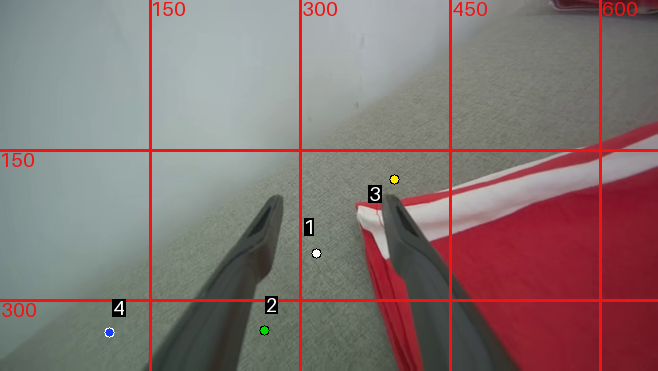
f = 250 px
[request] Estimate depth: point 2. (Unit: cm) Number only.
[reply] 11.7
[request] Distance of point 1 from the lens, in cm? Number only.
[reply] 14.0
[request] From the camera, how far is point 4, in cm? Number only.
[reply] 13.7
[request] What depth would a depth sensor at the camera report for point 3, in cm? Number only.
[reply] 16.8
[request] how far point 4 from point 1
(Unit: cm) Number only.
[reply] 12.7
